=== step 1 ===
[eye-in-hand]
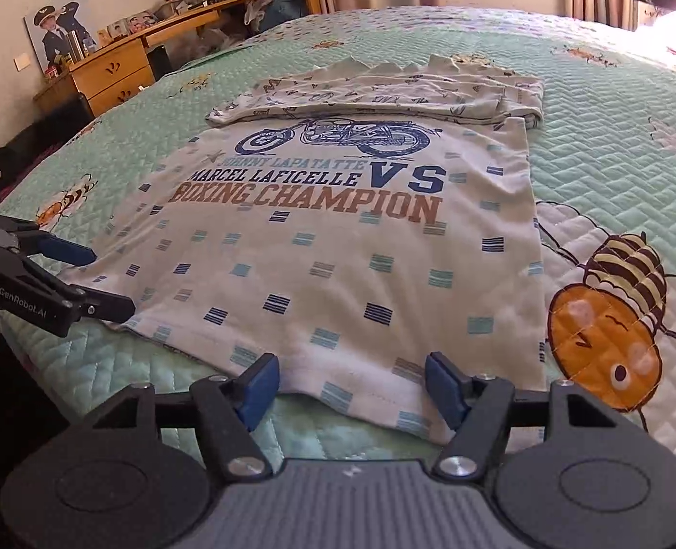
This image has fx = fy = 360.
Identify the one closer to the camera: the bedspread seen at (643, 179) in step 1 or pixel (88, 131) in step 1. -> the bedspread seen at (643, 179) in step 1
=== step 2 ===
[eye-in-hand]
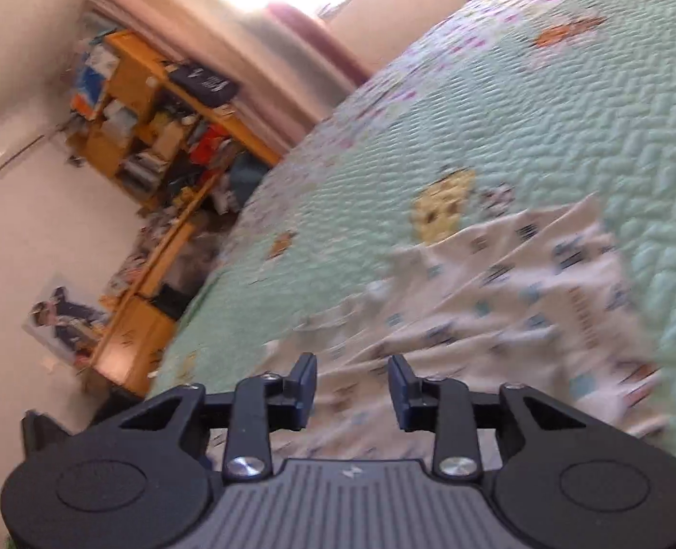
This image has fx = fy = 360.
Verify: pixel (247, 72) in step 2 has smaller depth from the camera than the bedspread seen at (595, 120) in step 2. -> no
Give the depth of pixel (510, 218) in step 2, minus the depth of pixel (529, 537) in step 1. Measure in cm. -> 17.4 cm
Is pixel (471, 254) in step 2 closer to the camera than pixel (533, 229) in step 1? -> no
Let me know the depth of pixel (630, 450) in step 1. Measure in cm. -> about 4.6 cm
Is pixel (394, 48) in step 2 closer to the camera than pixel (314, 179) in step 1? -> no
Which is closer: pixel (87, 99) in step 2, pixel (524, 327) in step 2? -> pixel (524, 327) in step 2
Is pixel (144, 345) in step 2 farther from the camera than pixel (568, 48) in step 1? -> yes
